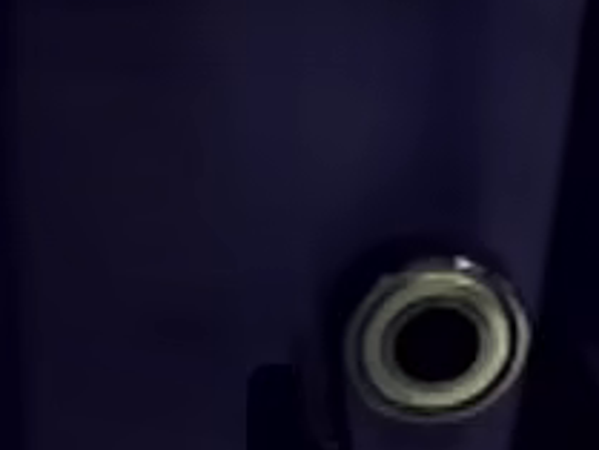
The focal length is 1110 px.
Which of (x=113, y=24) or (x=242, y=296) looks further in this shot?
(x=242, y=296)

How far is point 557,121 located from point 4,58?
0.10 meters

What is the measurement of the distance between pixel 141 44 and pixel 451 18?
0.175 ft

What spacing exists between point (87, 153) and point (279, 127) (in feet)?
0.11

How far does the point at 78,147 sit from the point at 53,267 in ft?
0.08

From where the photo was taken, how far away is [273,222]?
20.1 centimetres

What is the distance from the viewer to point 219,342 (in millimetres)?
209

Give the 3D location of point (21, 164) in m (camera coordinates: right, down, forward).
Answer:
(-0.050, -0.011, 0.194)

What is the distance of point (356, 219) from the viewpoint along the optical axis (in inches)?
7.90

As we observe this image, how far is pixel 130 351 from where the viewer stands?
20.9cm

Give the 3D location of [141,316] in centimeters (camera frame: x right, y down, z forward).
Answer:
(-3.0, 1.7, 20.7)

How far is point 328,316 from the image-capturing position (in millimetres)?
207

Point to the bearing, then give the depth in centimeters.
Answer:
(442,336), 20.3 centimeters

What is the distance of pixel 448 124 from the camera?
0.637 feet

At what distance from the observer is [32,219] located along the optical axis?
199 mm

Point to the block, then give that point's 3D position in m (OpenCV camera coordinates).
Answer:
(161, 150), at (-0.024, -0.013, 0.195)

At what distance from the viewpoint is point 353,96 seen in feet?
0.63
